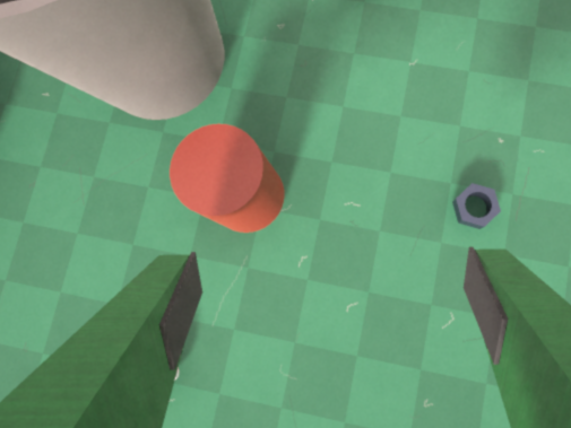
How far apart are pixel (x=343, y=163) and the cylinder at (x=226, y=178) in real space, point to point? Round it. 2 in
How far apart are pixel (x=16, y=98) and the cup at (x=92, y=19) in real space, point to point? Round it. 4 in
How far apart are pixel (x=197, y=93) and the nut at (x=485, y=197) in real space, point to point? Round it. 4 in
How far apart are pixel (x=368, y=92) and pixel (x=414, y=285) in real space, point to point? Round it. 3 in
camera to pixel (x=343, y=163) distance pls
Round it. 7 in
Pixel (x=253, y=199) closer than 10 in to the lens? (yes/no) Yes
